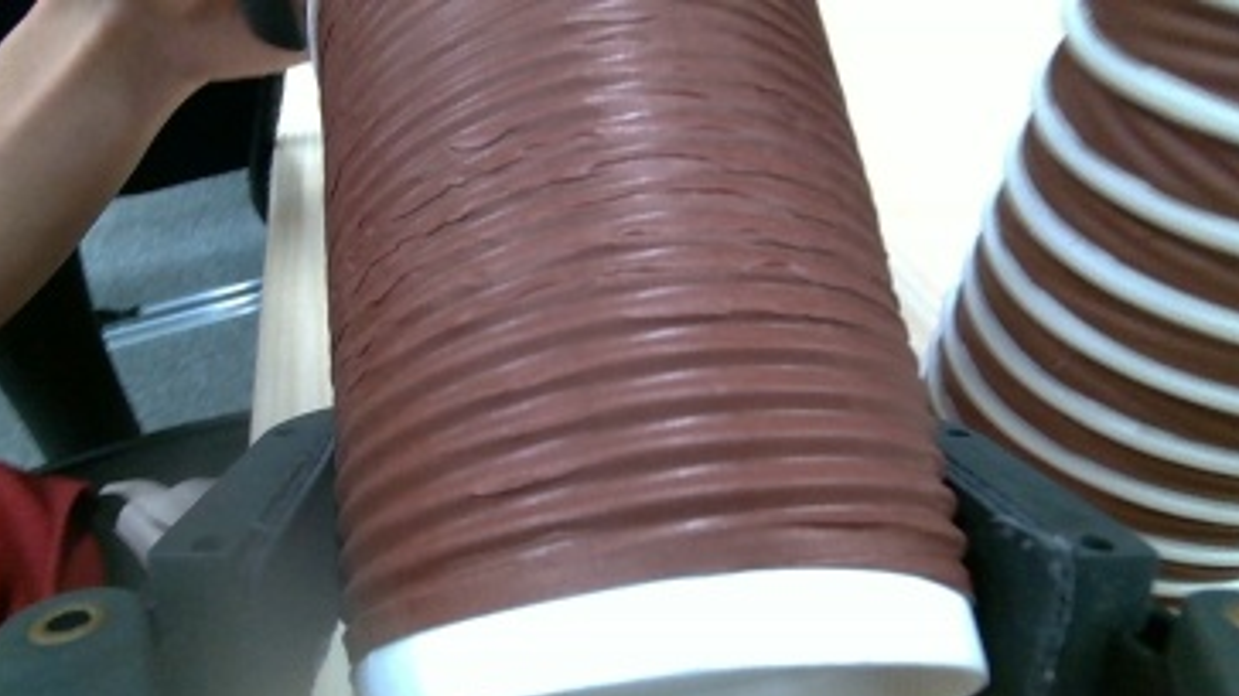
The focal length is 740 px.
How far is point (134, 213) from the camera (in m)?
1.570
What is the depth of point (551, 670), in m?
0.052
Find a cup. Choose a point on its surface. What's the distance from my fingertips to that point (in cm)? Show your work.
Where the fingertips would meet: at (607, 451), depth ≈ 11.2 cm
Cup: at (612, 342), depth ≈ 5.8 cm
Forward = object depth − fingertip depth = 5.8 − 11.2 = -5.4 cm
Right of the fingertips ≈ -0.4 cm
Down from the fingertips ≈ -1.2 cm
Straight-line distance = √(forward² + right² + down²) = √((-5.4)² + (-0.4)² + (-1.2)²) = 5.5 cm
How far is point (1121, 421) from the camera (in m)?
0.134
